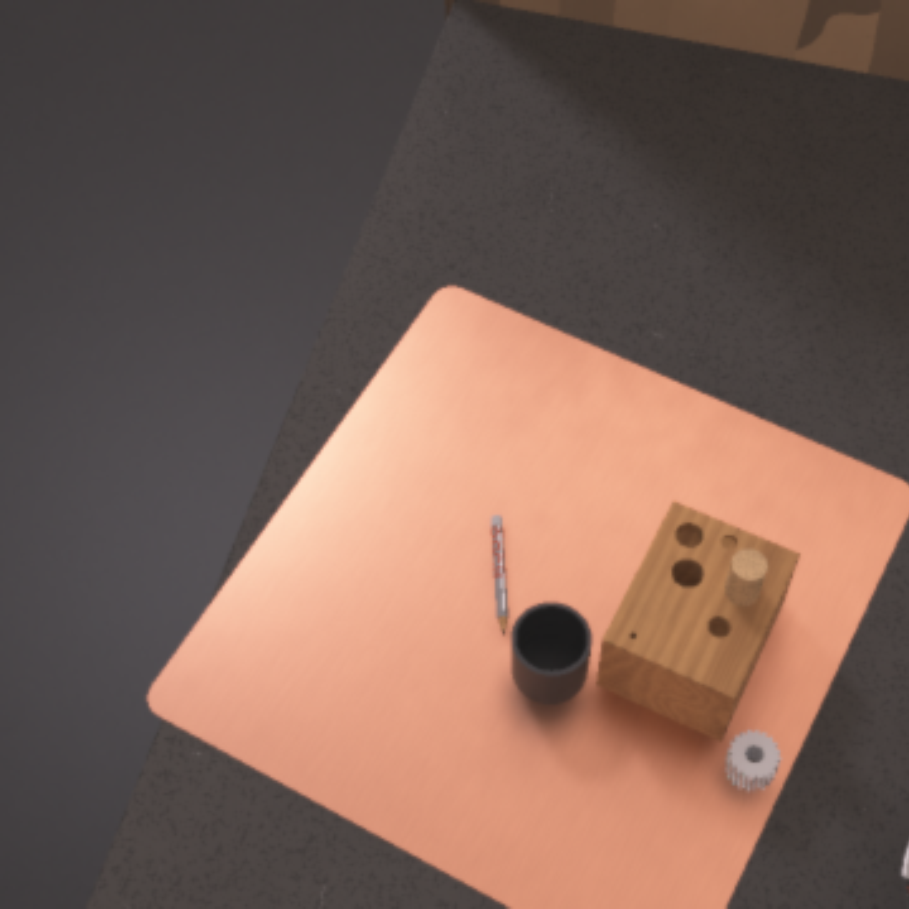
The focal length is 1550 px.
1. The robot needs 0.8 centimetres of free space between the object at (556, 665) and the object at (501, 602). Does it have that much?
Yes
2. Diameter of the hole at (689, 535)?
1.9 centimetres
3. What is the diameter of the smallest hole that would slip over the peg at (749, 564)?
2.3 centimetres
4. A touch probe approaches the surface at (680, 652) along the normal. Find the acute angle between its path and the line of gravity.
0 degrees
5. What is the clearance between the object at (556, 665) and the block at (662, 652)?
0.7 centimetres
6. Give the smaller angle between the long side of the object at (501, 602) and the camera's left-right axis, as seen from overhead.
88 degrees
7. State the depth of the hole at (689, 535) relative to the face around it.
1.0 centimetres
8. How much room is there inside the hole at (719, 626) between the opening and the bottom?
1.4 centimetres
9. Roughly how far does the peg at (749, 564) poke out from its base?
3.6 centimetres
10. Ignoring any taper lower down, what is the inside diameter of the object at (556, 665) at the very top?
4.7 centimetres
